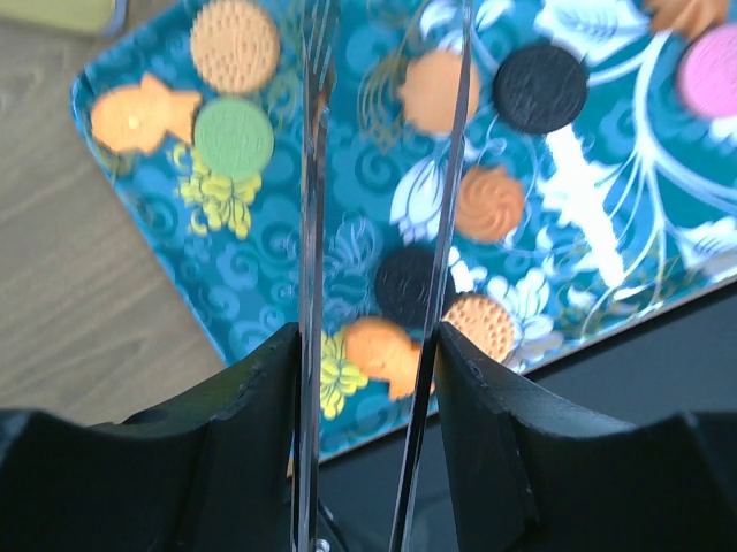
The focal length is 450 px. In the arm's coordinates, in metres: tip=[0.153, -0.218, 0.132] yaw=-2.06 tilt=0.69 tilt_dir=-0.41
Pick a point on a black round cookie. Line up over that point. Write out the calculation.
Black round cookie: at (541, 83)
Going straight down, the gripper lands at: (382, 273)
Gap right in the picture ~ 0.083 m
Gap up in the picture ~ 0.100 m
Picture right, in the arm's axes = (cos(yaw), sin(yaw)) = (cos(-2.06), sin(-2.06)) = (-0.470, -0.883)
Picture up, in the arm's axes = (-sin(yaw), cos(yaw)) = (0.883, -0.470)
Move = gap right * picture right + gap up * picture up = 0.083 * (-0.470, -0.883) + 0.100 * (0.883, -0.470) = (0.049, -0.120) m
Goal = tip + move = (0.153, -0.218) + (0.049, -0.120) = (0.202, -0.338) m
Distance to move = sqrt(0.049**2 + (-0.120)**2) = 0.130 m
Already lined up (within 0.02 m)? 0.130 >= 0.02, so no
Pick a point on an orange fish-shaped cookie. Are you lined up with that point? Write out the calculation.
Orange fish-shaped cookie: at (131, 117)
Going straight down, the gripper lands at: (382, 273)
Gap right in the picture ~ -0.136 m
Gap up in the picture ~ 0.087 m
Picture right, in the arm's axes = (cos(yaw), sin(yaw)) = (cos(-2.06), sin(-2.06)) = (-0.470, -0.883)
Picture up, in the arm's axes = (-sin(yaw), cos(yaw)) = (0.883, -0.470)
Move = gap right * picture right + gap up * picture up = -0.136 * (-0.470, -0.883) + 0.087 * (0.883, -0.470) = (0.141, 0.079) m
Goal = tip + move = (0.153, -0.218) + (0.141, 0.079) = (0.294, -0.139) m
Distance to move = sqrt(0.141**2 + 0.079**2) = 0.162 m
Lined up (within 0.02 m)? 0.162 >= 0.02, so no
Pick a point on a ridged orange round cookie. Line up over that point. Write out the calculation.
Ridged orange round cookie: at (489, 209)
Going straight down, the gripper lands at: (382, 273)
Gap right in the picture ~ 0.059 m
Gap up in the picture ~ 0.035 m
Picture right, in the arm's axes = (cos(yaw), sin(yaw)) = (cos(-2.06), sin(-2.06)) = (-0.470, -0.883)
Picture up, in the arm's axes = (-sin(yaw), cos(yaw)) = (0.883, -0.470)
Move = gap right * picture right + gap up * picture up = 0.059 * (-0.470, -0.883) + 0.035 * (0.883, -0.470) = (0.003, -0.069) m
Goal = tip + move = (0.153, -0.218) + (0.003, -0.069) = (0.156, -0.287) m
Distance to move = sqrt(0.003**2 + (-0.069)**2) = 0.069 m
Already lined up (within 0.02 m)? 0.069 >= 0.02, so no
